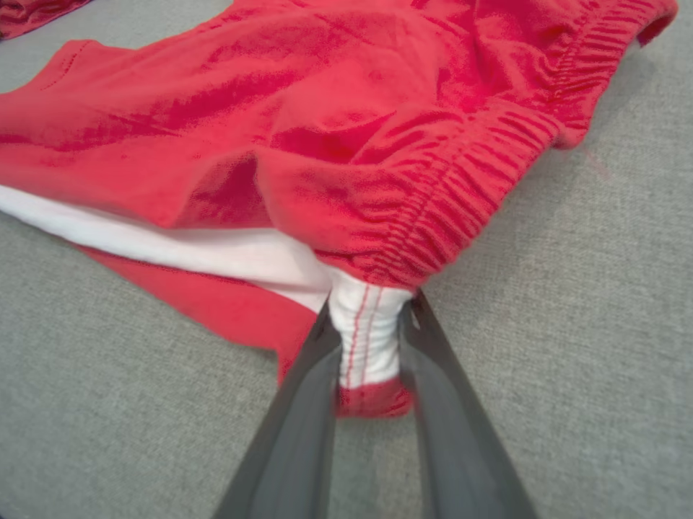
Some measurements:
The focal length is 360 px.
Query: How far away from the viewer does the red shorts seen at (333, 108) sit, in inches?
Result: Approximately 4.6in.
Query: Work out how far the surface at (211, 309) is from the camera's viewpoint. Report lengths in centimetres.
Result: Approximately 12.2cm.
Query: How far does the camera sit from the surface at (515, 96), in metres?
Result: Approximately 0.117m.
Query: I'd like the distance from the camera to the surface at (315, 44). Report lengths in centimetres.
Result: Approximately 14.6cm.
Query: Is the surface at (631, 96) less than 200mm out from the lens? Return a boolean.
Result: True
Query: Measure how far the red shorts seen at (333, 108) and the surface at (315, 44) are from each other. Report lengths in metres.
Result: Approximately 0.050m.
